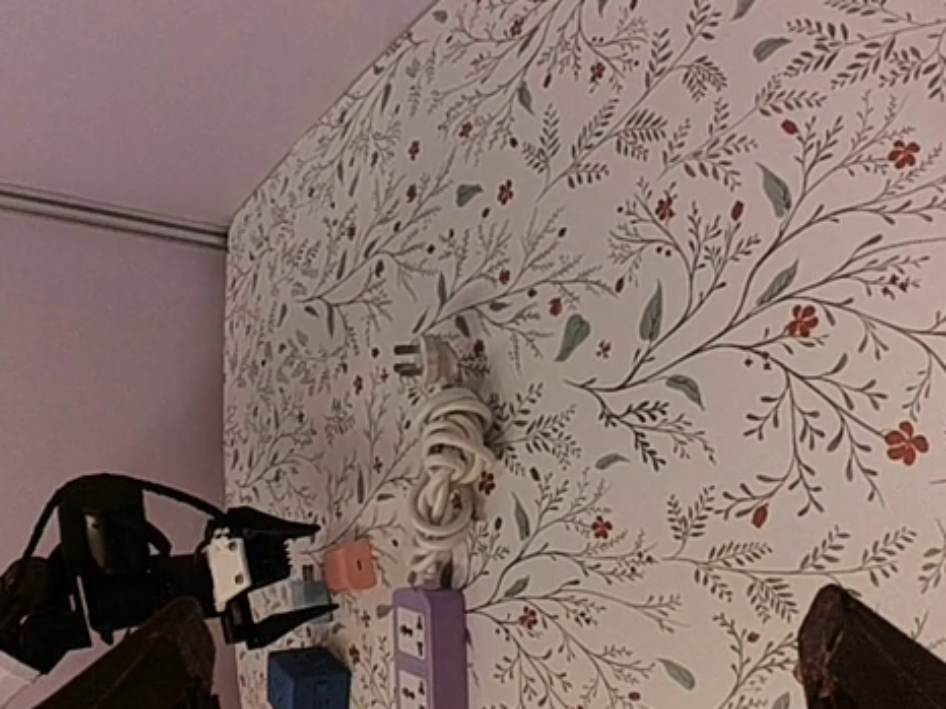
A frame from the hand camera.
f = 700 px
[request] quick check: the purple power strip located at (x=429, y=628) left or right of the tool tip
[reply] Left, that's it.
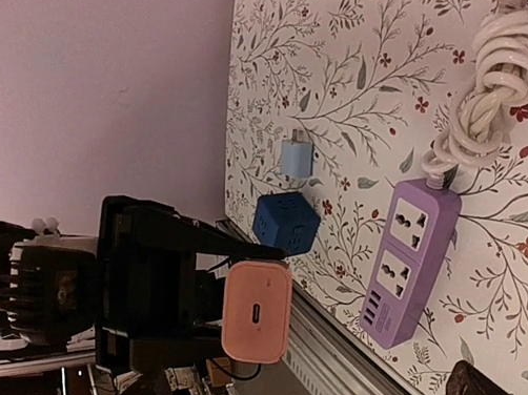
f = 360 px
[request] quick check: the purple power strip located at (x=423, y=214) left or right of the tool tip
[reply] Right, that's it.
